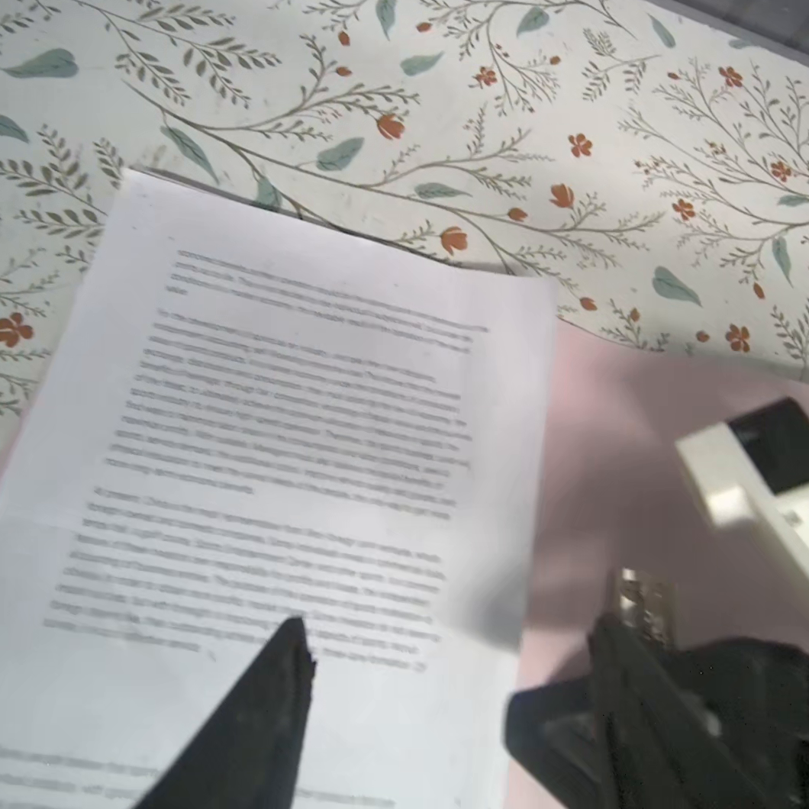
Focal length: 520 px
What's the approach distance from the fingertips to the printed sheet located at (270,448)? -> Estimated 12.2 cm.
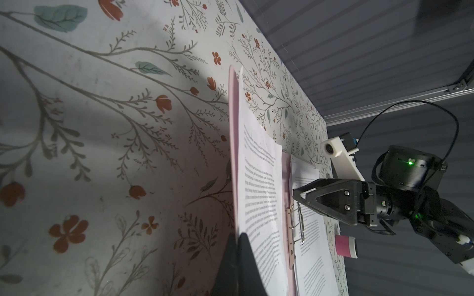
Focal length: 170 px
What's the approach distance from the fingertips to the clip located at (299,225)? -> Estimated 16.2 cm.
